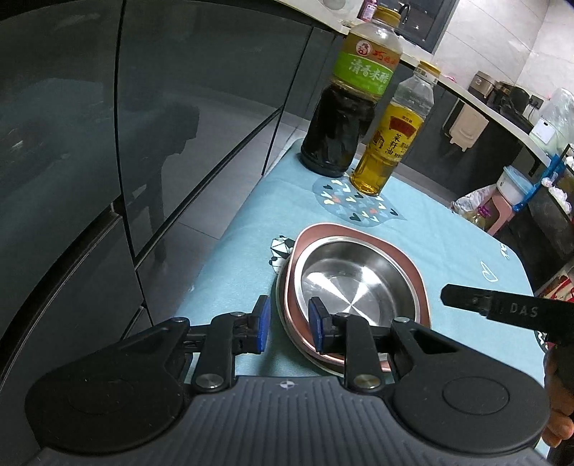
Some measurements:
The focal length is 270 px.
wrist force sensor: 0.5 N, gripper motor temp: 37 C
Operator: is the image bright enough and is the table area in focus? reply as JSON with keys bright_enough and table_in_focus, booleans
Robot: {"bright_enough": true, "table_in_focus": true}
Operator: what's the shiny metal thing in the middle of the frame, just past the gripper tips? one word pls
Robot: Bowl
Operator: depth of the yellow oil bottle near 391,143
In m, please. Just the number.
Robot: 0.326
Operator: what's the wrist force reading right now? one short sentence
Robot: The wrist force sensor reads 0.5 N.
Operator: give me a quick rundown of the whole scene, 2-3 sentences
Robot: A kitchen with glossy dark cabinets and a table covered in a light blue cloth. A metal bowl sits in a pink dish in front of the gripper, with two bottles standing behind it. At the right edge a hand is holding another black device, and there's a cluttered counter in the background.
